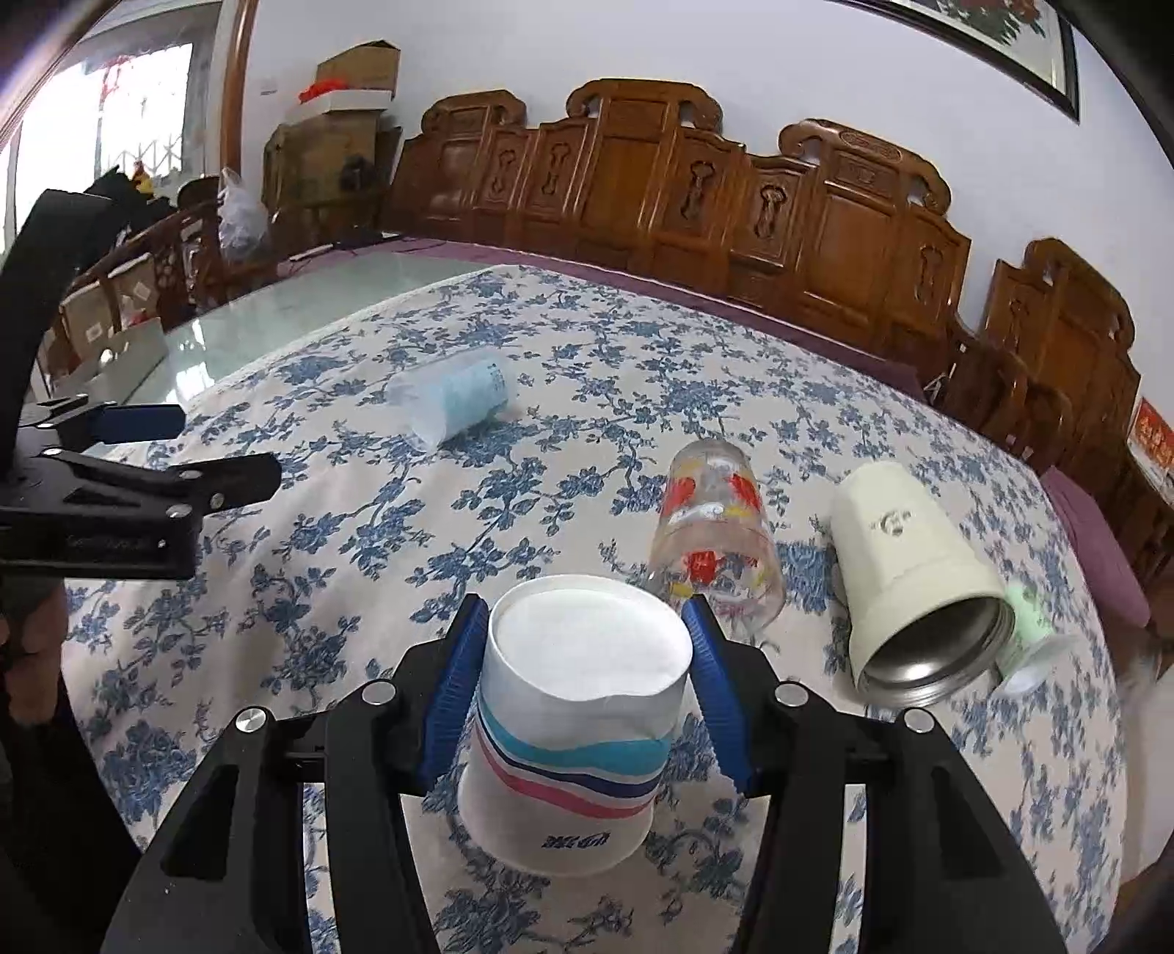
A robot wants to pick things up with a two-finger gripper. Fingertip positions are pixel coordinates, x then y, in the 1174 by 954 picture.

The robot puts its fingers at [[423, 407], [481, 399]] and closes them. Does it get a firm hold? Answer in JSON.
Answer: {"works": false, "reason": "too_narrow"}

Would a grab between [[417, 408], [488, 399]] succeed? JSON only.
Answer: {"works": false, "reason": "too_narrow"}

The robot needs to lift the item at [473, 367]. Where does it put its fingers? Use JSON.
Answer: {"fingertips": [[391, 412], [513, 396]]}

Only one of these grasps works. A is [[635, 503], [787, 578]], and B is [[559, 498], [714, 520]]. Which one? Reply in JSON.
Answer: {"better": "A", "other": "finger_hits_object"}

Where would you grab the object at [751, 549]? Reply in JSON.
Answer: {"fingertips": [[624, 498], [777, 528]]}

